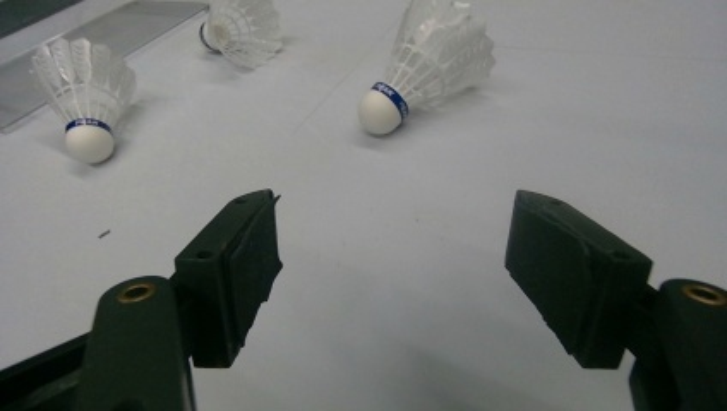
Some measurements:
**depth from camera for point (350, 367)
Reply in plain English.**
I'd estimate 13.2 centimetres.

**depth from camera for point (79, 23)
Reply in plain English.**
I'd estimate 46.4 centimetres.

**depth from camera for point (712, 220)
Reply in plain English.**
I'd estimate 15.0 centimetres.

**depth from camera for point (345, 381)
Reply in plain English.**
I'd estimate 12.9 centimetres.

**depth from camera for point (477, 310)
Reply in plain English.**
I'd estimate 13.9 centimetres.

